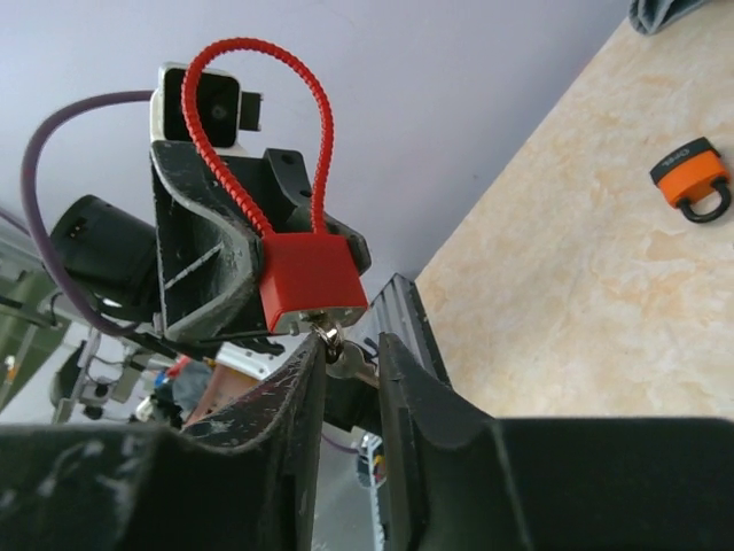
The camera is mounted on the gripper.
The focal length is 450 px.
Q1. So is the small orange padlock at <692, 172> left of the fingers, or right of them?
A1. right

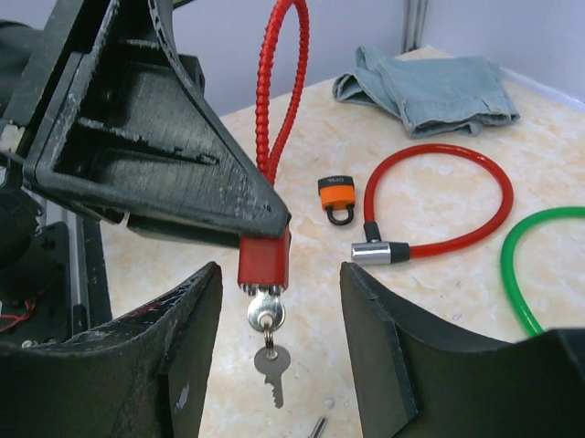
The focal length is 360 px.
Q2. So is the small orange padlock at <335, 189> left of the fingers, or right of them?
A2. right

